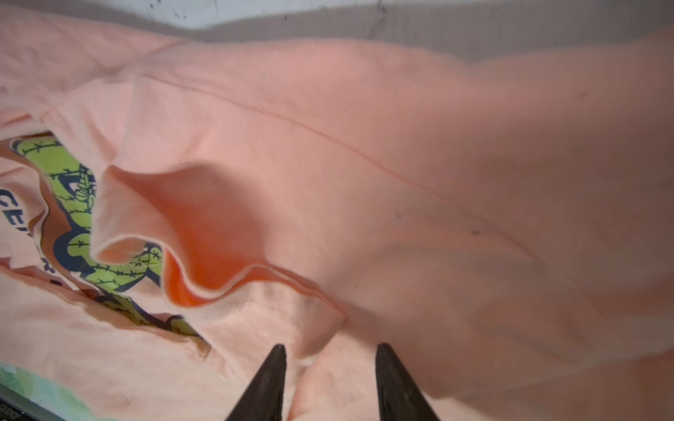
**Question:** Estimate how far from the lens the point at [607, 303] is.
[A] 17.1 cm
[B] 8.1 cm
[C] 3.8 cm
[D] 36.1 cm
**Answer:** B

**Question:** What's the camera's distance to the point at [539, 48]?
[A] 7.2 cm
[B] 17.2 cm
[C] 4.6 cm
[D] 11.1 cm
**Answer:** A

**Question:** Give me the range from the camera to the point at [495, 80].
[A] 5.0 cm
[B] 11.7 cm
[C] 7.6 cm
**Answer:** C

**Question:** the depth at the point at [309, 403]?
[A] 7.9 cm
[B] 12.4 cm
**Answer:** B

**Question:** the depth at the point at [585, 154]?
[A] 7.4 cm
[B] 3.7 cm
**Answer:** A

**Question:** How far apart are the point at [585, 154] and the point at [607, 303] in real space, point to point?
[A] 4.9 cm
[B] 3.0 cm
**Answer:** A

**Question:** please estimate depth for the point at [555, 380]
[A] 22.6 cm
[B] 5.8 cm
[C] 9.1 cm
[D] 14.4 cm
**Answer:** C

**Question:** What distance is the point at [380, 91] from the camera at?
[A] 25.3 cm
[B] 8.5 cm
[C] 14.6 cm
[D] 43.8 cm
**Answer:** B

